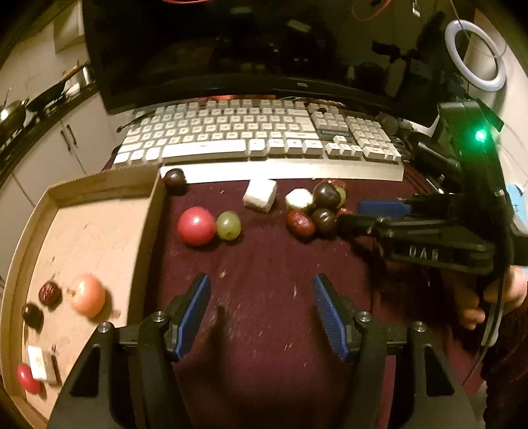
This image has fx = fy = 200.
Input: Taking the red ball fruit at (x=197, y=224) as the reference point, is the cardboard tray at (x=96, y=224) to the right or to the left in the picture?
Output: left
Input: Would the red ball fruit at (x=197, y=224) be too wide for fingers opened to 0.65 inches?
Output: Yes
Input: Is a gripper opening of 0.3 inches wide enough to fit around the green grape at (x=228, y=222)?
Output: No
